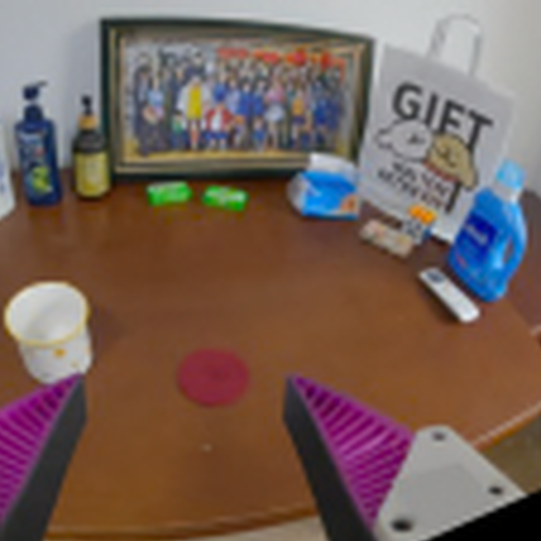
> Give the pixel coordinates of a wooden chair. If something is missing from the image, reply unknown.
unknown
